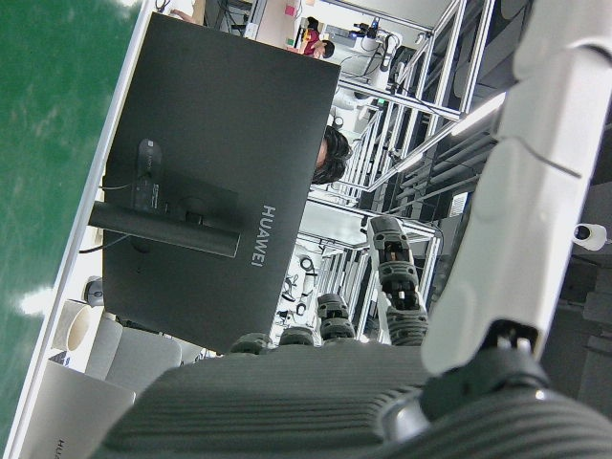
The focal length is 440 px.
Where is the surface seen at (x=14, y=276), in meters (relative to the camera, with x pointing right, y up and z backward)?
(-0.138, -0.021, -0.208)

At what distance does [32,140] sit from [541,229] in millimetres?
202

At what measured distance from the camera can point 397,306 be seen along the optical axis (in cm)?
18.2

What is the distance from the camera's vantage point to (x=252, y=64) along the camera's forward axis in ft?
1.962

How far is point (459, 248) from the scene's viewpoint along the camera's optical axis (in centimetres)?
8.0

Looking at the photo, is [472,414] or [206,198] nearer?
[472,414]

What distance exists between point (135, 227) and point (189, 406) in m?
0.577

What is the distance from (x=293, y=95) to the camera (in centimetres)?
60.3

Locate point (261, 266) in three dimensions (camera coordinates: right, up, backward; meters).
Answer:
(-0.074, -0.054, -0.716)

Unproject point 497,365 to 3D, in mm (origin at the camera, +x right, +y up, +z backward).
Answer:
(30, -21, -69)

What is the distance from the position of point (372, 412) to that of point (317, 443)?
0.011 metres

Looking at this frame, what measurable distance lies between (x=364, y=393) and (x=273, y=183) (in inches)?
23.02

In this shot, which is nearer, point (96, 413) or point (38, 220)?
point (38, 220)

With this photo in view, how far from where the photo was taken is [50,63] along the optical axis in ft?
0.624

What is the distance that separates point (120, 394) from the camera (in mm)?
787

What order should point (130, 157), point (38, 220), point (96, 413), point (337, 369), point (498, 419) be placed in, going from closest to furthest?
point (498, 419), point (337, 369), point (38, 220), point (130, 157), point (96, 413)

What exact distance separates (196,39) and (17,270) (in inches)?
18.94

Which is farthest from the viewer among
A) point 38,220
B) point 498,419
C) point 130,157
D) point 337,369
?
point 130,157

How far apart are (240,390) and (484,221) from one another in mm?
55

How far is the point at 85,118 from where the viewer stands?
0.235 m

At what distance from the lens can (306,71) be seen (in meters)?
0.590

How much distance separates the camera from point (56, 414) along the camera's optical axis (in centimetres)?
78.6
